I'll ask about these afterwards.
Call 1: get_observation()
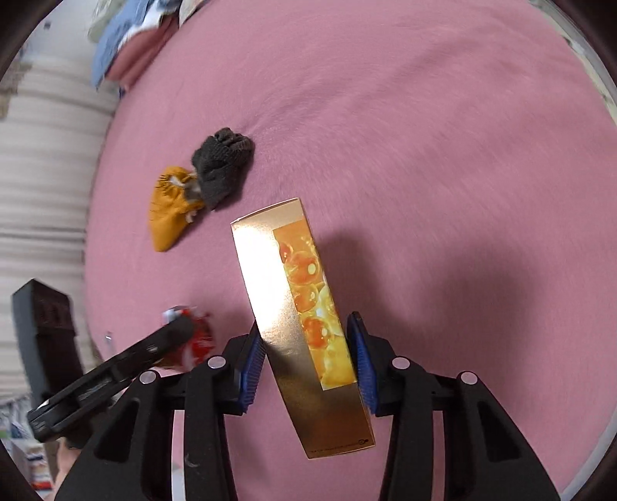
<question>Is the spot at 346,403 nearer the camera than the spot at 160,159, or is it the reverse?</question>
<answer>The spot at 346,403, by the look of it.</answer>
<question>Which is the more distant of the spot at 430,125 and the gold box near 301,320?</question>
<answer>The spot at 430,125, it's more distant.</answer>
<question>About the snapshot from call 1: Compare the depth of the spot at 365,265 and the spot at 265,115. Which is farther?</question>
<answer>The spot at 265,115 is further away.</answer>
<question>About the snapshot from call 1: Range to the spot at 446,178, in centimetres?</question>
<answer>Close to 12.6 cm.</answer>
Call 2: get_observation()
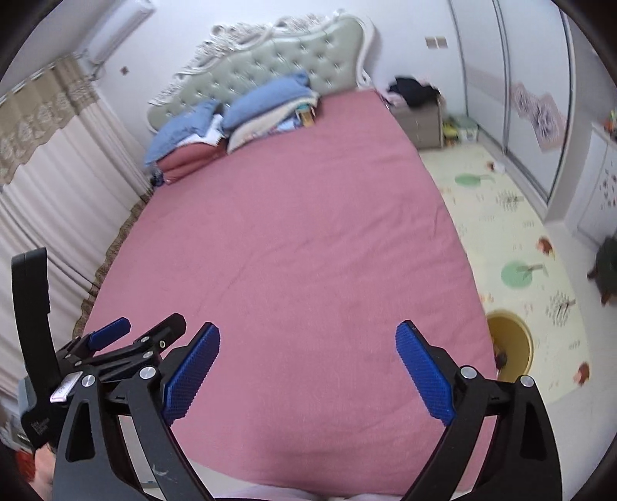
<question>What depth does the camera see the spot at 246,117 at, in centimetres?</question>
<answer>Maybe 132.4 cm.</answer>
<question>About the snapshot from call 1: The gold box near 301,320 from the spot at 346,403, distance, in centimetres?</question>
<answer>Somewhere around 4.2 cm.</answer>
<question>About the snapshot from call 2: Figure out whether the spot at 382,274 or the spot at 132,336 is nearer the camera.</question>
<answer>The spot at 382,274.</answer>
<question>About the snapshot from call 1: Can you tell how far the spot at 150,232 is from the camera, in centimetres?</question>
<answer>That's 32.4 cm.</answer>
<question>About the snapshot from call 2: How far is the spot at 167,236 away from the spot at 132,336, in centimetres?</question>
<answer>Best guess: 54.0 cm.</answer>
